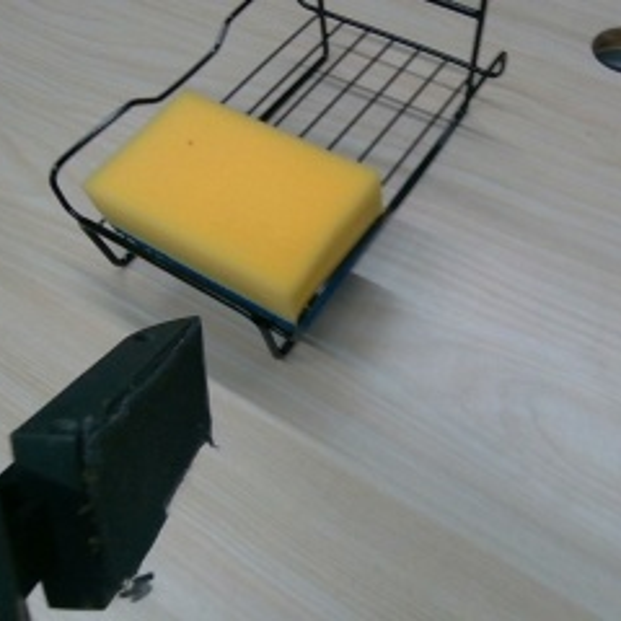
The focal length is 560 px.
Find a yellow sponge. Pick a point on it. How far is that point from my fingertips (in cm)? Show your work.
Where the fingertips would meet: pixel (429, 342), depth ≈ 11.2 cm
Yellow sponge: pixel (249, 203), depth ≈ 23.1 cm
Ahead = object depth − fingertip depth = 23.1 − 11.2 = 11.9 cm
Right of the fingertips ≈ -6.4 cm
Down from the fingertips ≈ -5.0 cm
Total distance = √(ahead² + right² + down²) = √(11.9² + (-6.4)² + (-5.0)²) = 14.4 cm
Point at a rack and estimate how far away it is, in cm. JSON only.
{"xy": [360, 89], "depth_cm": 35.8}
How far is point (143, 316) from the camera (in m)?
0.281
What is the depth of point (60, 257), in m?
0.301
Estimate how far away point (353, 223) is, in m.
0.233
